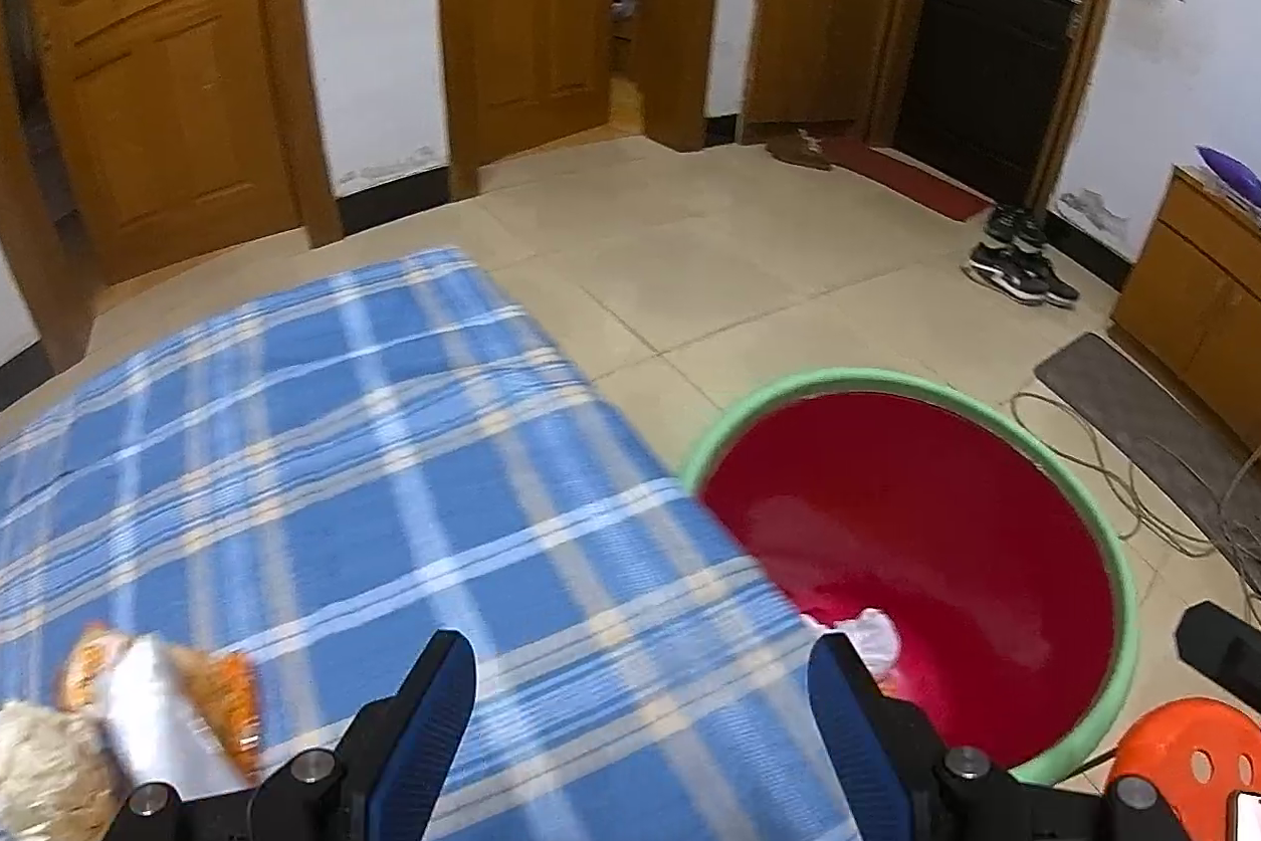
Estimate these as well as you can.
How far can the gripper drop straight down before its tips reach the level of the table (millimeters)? 75 mm.
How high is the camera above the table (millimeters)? 196 mm.
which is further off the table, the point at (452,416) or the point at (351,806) The point at (351,806).
